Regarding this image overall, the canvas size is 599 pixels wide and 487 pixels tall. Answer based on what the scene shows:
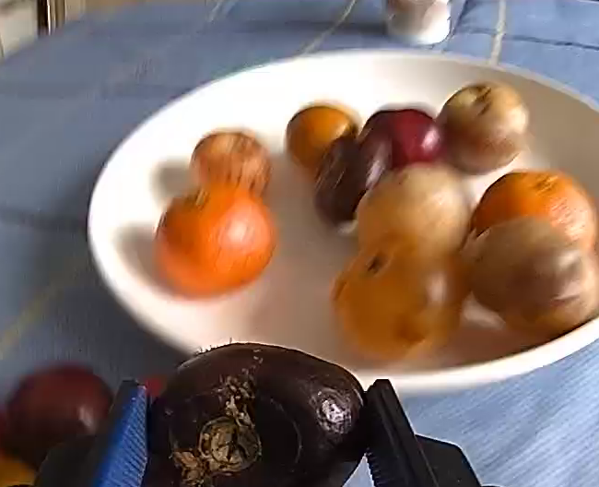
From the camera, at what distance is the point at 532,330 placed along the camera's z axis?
15.6 centimetres

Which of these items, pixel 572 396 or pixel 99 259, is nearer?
pixel 572 396

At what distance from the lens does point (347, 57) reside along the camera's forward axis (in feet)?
1.114

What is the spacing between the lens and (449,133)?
0.855 feet

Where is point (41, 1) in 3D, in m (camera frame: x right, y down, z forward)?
(-0.764, -0.736, 1.473)

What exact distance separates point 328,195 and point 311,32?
0.321 metres

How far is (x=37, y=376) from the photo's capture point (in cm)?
16.5

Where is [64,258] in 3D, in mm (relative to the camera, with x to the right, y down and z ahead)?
(-118, 8, 269)

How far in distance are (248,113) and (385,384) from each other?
0.237 m

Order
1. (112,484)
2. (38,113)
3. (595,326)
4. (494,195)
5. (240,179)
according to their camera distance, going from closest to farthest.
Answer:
(112,484)
(595,326)
(494,195)
(240,179)
(38,113)

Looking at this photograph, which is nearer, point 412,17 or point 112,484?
point 112,484

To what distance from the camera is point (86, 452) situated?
3.45 inches

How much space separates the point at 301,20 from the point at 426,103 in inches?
10.28

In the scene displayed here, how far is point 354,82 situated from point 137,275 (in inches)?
7.57

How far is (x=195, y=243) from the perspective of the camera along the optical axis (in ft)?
0.662

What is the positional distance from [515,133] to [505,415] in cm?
13.9

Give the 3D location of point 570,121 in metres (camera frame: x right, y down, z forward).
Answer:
(0.144, -0.064, 0.271)

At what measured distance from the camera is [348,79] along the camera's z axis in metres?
0.336

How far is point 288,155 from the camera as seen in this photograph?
0.999 ft

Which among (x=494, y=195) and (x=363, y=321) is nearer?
(x=363, y=321)

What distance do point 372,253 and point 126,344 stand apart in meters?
0.107

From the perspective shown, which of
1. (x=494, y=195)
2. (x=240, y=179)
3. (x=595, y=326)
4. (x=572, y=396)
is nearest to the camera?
(x=595, y=326)

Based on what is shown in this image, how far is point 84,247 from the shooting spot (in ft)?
0.901
